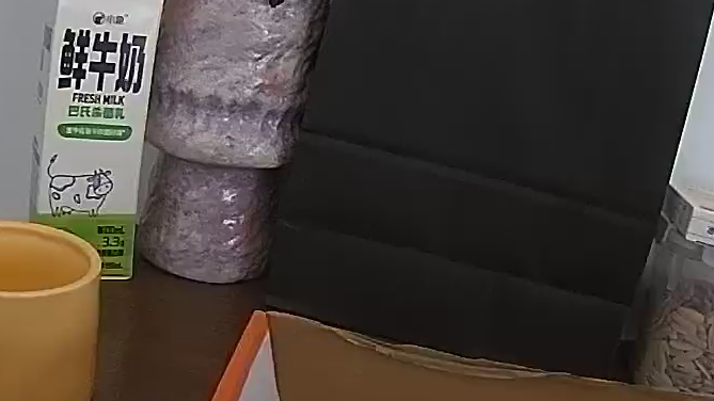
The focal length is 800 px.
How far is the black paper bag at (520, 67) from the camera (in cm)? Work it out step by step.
Real size ≈ 25.0 cm
Edge pixels: (328, 17), (687, 111)
Size in the image = √((687 - 328)² + (111 - 17)²) = 371 px
Depth = focal length · real size / size in the image = 800 · 25.0 / 371 = 53.9 cm
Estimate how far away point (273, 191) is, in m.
0.587
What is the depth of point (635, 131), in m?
0.524
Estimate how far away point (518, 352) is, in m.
0.565
